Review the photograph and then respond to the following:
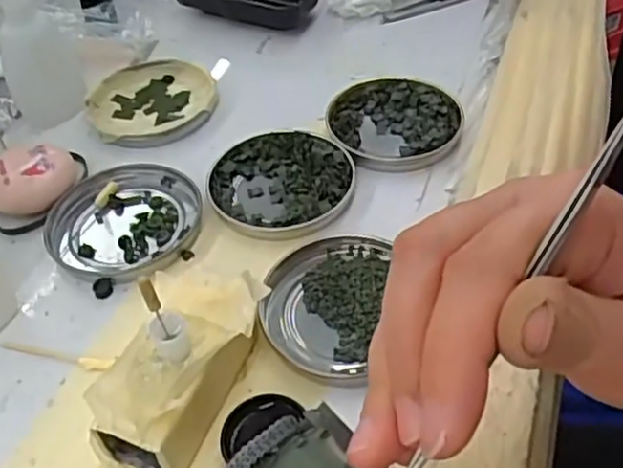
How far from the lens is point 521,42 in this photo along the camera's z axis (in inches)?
18.03

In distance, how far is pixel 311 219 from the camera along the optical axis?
35.6 cm

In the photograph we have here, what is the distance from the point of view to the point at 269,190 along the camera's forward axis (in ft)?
1.25

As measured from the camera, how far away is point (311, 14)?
49.6cm

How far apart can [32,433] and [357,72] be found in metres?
0.29

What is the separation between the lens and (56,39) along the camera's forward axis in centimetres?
43.0

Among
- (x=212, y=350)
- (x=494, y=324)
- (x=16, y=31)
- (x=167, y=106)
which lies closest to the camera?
(x=494, y=324)

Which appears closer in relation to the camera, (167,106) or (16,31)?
(16,31)

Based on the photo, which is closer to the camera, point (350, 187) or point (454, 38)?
point (350, 187)

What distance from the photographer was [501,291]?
0.531ft

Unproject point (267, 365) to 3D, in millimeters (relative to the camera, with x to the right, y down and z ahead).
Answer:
(-19, 57, 306)

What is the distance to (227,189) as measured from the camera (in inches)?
15.21

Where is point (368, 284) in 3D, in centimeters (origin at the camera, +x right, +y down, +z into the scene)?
(2.6, 2.3, 32.4)

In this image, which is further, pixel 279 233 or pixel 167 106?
pixel 167 106

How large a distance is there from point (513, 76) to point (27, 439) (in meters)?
0.33

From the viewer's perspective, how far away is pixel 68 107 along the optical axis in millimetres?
444

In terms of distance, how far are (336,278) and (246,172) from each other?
9.9 centimetres

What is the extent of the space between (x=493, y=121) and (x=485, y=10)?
14.5 centimetres

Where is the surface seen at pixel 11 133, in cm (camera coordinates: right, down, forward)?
(-19.0, -6.4, 44.2)

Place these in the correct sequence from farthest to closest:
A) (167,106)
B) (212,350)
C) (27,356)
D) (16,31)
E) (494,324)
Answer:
(167,106)
(16,31)
(27,356)
(212,350)
(494,324)

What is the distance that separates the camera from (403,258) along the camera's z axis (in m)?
0.18

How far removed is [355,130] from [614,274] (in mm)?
242

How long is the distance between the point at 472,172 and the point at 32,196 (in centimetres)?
23.8
